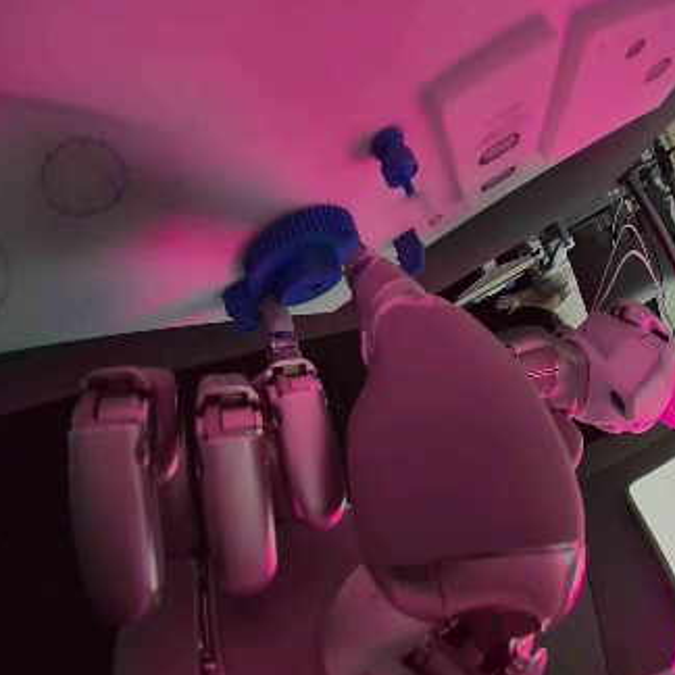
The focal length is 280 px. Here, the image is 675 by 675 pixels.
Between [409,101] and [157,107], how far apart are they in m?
0.081

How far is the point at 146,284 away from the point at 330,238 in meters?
0.086

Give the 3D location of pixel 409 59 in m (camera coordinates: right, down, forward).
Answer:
(0.021, -0.070, 0.070)

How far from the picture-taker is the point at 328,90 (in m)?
0.071

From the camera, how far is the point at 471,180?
14.4 centimetres

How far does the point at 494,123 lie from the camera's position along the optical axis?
0.327 ft

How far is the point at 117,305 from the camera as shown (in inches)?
4.17

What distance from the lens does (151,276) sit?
104 mm

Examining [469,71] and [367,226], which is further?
[367,226]

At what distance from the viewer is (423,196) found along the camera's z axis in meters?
0.152

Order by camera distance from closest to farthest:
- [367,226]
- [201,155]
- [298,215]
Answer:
[201,155], [298,215], [367,226]

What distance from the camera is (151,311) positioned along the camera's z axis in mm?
127

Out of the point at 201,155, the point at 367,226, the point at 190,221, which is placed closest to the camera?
the point at 201,155

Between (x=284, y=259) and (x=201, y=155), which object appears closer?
(x=201, y=155)

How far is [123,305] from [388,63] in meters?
0.132

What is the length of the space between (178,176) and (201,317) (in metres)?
0.106

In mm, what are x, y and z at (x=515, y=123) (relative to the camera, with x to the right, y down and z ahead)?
(84, -83, 104)

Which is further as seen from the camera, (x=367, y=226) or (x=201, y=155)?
(x=367, y=226)

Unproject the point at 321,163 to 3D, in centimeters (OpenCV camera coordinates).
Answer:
(-0.6, -5.4, 10.0)

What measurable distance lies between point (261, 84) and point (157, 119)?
0.089ft

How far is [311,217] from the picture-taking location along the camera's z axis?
0.400ft

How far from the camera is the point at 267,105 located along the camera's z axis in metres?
0.068
